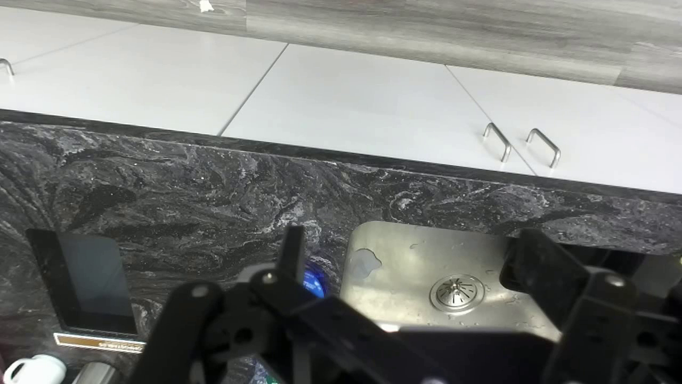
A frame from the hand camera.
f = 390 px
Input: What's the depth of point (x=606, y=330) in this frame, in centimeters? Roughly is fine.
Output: 9 centimeters.
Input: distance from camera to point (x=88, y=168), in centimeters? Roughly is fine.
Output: 55 centimeters.
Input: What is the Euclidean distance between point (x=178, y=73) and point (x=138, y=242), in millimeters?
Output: 368 millimeters.
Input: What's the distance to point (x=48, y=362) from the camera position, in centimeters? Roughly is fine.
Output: 80 centimeters.
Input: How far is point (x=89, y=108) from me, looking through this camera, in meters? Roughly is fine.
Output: 0.59 meters.
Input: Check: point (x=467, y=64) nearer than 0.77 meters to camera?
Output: No.
